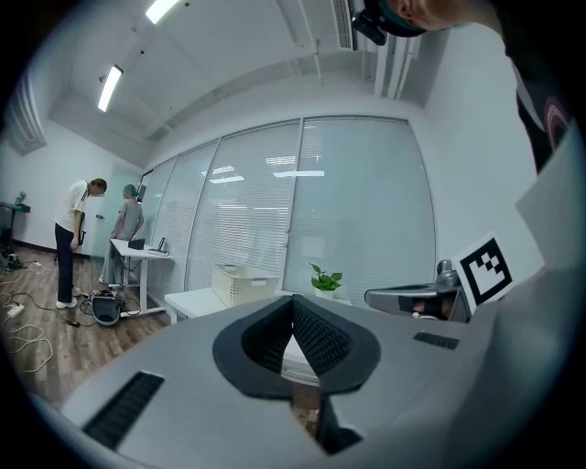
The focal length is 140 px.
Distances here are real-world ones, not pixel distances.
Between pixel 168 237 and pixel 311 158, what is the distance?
6.464 feet

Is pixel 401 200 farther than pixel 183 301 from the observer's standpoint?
Yes

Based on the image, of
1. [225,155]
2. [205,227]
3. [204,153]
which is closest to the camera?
[205,227]

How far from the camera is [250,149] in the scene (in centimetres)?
132.0

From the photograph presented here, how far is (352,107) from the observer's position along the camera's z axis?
3.610 feet

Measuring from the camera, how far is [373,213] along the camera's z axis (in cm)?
88.6

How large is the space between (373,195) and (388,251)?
41.2 cm

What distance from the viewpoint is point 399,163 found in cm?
88.7

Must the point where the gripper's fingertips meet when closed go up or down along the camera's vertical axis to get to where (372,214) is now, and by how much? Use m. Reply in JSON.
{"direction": "up", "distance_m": 0.166}

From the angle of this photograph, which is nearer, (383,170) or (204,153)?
(383,170)

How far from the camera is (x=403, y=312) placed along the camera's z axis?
0.123m

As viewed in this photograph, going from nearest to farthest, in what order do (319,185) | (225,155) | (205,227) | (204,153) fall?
(319,185), (205,227), (225,155), (204,153)

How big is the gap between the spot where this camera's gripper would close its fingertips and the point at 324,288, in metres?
0.641

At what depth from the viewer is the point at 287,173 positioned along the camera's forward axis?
3.704ft

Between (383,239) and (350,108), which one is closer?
(383,239)

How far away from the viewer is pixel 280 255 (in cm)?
100.8

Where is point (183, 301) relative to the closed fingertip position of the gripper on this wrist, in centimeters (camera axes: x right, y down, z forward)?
(-45.3, 23.9, 33.5)

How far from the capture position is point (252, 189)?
1198 millimetres

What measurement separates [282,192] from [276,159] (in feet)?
1.187

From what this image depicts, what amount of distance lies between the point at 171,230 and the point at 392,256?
2332mm

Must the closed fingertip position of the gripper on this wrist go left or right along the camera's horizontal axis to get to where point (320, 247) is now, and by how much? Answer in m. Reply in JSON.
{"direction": "right", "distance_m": 0.193}

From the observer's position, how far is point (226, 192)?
4.199ft

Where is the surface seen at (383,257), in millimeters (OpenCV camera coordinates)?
(609, 180, 816)

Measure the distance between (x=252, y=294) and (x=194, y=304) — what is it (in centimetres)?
24.6

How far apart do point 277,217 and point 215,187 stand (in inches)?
33.37

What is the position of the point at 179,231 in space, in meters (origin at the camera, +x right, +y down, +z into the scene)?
(-1.349, 0.005, 1.399)

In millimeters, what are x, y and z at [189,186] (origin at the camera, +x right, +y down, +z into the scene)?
(-1312, -574, 1500)
